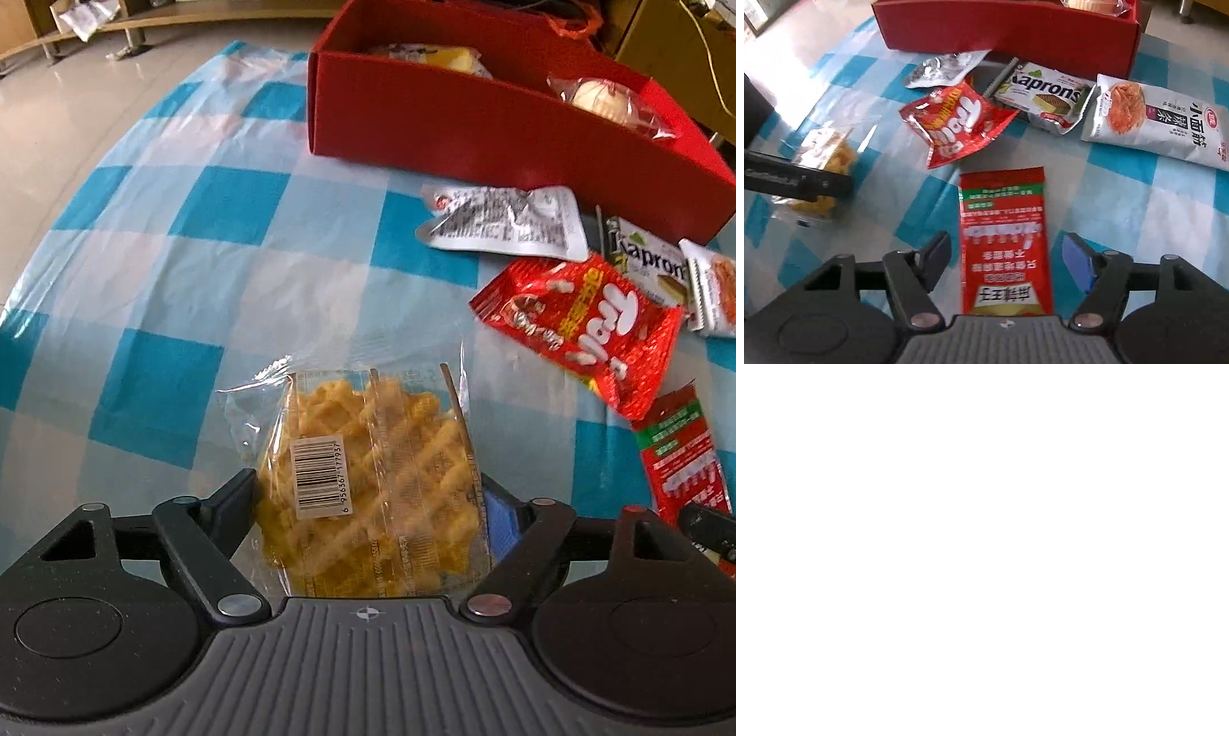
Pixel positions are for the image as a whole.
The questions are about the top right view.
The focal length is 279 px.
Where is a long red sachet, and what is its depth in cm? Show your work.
Pixel: (1004, 239)
Edges: (961, 246), (1047, 241)
Span in pixels = sqrt((1047 - 961)^2 + (246 - 241)^2) = 86 px
Real span: about 5.2 cm
Distance = focal length * real span / span in pixels = 279 * 5.2 / 86 = 16.9 cm
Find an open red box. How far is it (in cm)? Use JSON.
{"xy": [1004, 30], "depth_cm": 22.9}
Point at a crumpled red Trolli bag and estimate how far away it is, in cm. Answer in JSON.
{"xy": [956, 123], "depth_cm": 21.6}
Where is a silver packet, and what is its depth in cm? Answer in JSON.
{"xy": [945, 68], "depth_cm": 23.8}
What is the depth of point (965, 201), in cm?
18.9
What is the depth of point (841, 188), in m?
0.172
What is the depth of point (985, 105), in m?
0.204
